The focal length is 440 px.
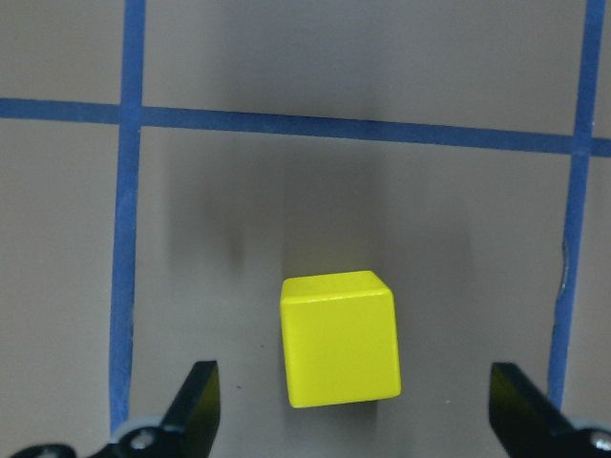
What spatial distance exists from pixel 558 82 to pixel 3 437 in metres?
0.351

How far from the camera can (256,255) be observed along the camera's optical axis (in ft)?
0.766

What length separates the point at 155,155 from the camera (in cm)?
22.7

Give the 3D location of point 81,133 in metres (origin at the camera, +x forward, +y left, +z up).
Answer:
(0.224, 0.115, 0.050)

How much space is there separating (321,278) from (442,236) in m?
0.069

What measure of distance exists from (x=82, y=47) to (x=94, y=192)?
0.236 ft

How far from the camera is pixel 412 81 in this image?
0.753ft

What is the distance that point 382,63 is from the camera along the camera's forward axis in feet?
0.748

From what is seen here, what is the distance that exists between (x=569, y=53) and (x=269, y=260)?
19.2 centimetres

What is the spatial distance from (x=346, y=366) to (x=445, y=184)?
10.9cm

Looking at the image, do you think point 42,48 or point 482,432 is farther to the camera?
point 482,432

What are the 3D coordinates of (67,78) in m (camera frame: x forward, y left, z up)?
(0.221, 0.121, 0.076)

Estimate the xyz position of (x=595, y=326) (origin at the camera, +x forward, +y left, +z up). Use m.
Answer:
(0.244, -0.159, -0.053)

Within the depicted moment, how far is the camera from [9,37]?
0.217 metres

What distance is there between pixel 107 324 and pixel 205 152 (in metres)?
0.105

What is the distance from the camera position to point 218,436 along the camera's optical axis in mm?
241

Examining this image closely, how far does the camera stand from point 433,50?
229mm

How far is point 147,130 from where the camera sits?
0.740 feet

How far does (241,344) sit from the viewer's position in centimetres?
23.7
